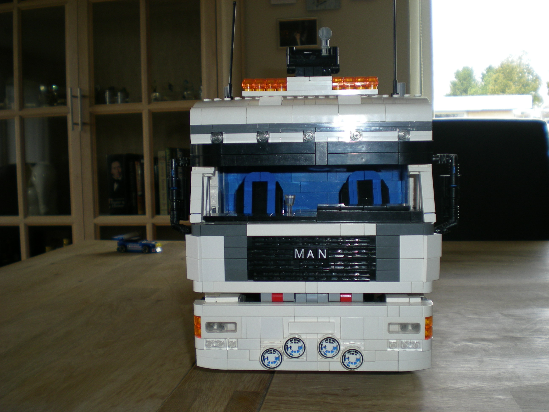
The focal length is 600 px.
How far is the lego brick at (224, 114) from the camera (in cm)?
42.7
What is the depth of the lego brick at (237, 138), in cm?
42.7
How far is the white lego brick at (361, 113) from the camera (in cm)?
41.9
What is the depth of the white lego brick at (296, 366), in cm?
42.5
